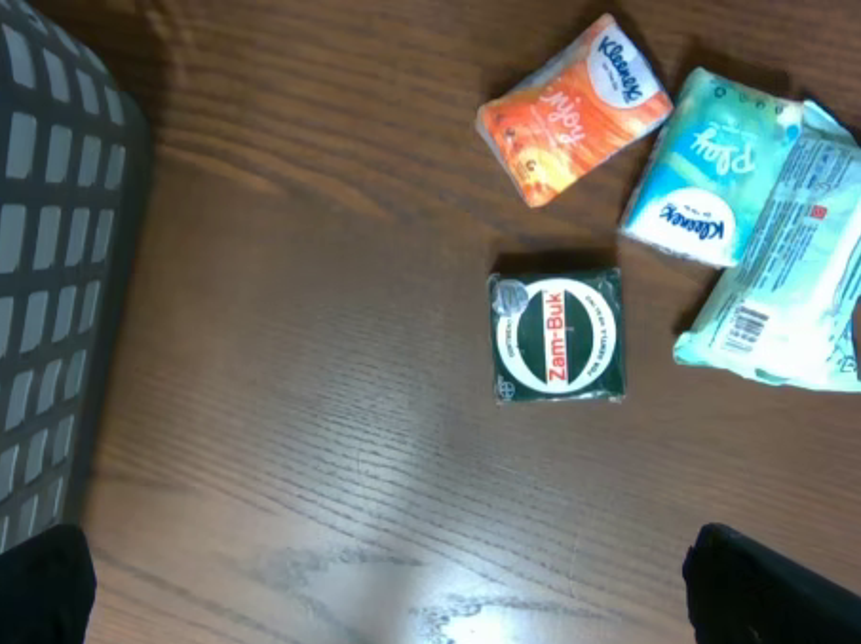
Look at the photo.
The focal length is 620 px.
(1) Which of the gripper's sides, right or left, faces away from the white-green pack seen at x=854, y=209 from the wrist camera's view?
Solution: Left.
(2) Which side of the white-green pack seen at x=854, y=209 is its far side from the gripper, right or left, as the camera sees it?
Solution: Right.
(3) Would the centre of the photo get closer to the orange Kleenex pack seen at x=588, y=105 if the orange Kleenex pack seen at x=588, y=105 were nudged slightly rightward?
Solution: No.
